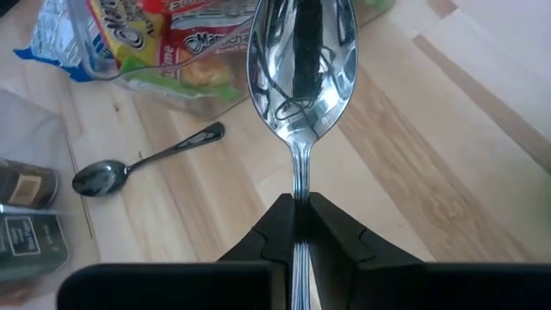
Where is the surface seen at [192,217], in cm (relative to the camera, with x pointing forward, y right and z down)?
(25.6, -7.8, 5.5)

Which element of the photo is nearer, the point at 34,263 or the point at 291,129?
the point at 291,129

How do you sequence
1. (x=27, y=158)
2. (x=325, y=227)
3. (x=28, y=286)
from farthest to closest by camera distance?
1. (x=27, y=158)
2. (x=28, y=286)
3. (x=325, y=227)

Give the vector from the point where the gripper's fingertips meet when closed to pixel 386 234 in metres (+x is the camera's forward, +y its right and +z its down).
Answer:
(0.092, 0.069, 0.037)

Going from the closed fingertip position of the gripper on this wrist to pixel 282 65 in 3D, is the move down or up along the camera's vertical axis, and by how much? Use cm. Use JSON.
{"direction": "up", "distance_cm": 5.1}

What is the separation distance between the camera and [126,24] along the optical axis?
20.3 centimetres

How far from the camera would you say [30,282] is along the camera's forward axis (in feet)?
0.98

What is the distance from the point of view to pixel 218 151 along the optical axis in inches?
10.39

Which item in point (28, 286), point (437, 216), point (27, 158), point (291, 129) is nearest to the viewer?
point (291, 129)

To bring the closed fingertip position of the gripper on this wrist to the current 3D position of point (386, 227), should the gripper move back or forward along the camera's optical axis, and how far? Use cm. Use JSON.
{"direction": "forward", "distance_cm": 9.3}

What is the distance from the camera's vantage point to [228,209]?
24.6 centimetres

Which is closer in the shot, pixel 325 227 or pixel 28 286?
pixel 325 227

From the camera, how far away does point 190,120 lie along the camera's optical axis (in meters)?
0.28

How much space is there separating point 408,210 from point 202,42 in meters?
0.21

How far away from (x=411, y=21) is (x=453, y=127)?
10.0cm

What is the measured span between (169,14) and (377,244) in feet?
0.77

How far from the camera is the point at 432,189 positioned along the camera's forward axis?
19.9 centimetres

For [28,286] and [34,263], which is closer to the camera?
[34,263]

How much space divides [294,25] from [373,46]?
17.3 cm

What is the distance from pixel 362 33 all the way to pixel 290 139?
194 millimetres

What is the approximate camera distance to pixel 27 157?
13.86 inches

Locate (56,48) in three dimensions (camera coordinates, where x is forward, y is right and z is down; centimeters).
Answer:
(32.1, -25.7, -12.7)

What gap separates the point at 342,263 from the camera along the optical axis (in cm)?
6.5

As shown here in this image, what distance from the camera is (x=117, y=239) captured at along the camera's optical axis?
0.28m

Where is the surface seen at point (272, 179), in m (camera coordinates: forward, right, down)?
(0.240, -0.004, 0.019)

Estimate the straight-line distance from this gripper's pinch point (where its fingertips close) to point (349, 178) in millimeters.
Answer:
120

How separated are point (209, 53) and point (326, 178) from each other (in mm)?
146
